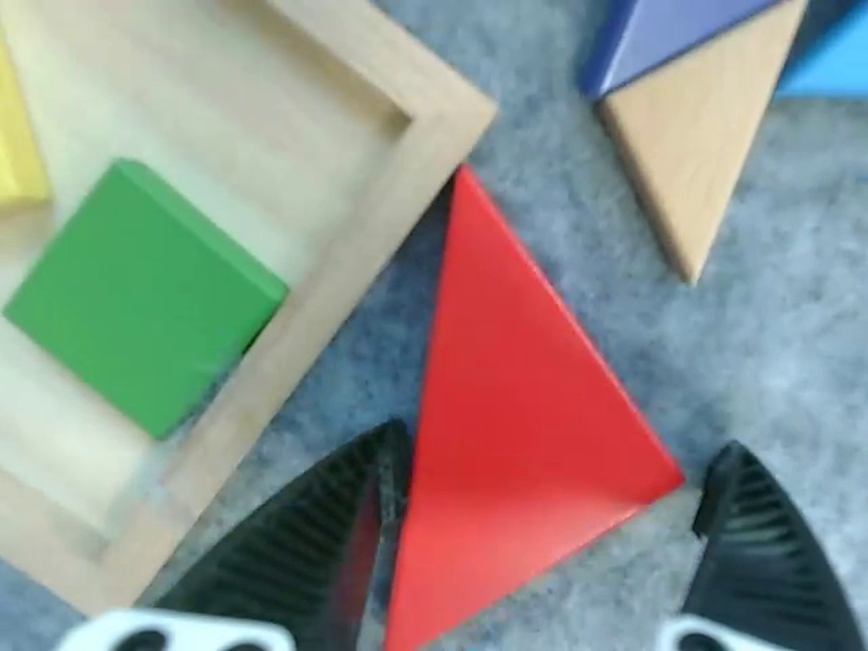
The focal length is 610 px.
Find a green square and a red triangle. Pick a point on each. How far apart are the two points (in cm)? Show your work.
Green square: at (143, 297), depth ≈ 10.4 cm
Red triangle: at (537, 455), depth ≈ 10.9 cm
Gap in the image plane ≈ 7.3 cm
Depth gap = 10.9 − 10.4 = 0.5 cm
Distance = √(gap in the image plane² + depth gap²) = √(7.3² + 0.5²) = 7.3 cm
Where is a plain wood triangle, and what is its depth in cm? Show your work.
Location: (685, 122)
Edges: (620, 89), (751, 142)
Span in the image = √((751 − 620)² + (142 − 89)²) = 141 px
Physical span ≈ 2.2 cm
Distance = focal length × physical span ÷ span in the image = 610 × 2.2 ÷ 141 = 9.5 cm
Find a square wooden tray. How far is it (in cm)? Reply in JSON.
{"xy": [300, 118], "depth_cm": 10.6}
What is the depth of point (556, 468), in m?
0.110
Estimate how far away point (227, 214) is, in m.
0.109
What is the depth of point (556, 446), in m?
0.109
